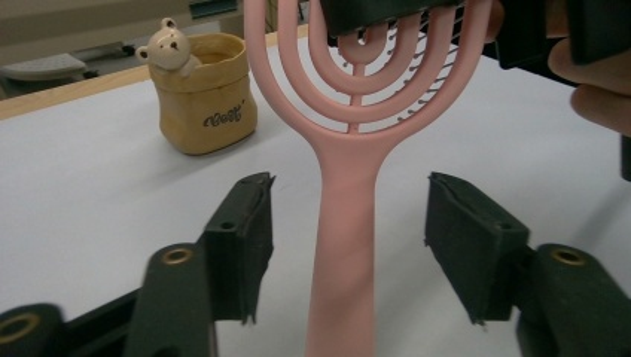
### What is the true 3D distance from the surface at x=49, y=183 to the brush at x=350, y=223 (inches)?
10.4 inches

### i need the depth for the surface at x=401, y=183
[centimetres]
25.9 centimetres

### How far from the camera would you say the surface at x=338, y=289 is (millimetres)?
119 millimetres

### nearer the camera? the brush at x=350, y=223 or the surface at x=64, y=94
the brush at x=350, y=223

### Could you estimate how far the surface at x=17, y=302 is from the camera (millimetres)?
184 millimetres

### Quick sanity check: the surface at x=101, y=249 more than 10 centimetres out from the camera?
yes

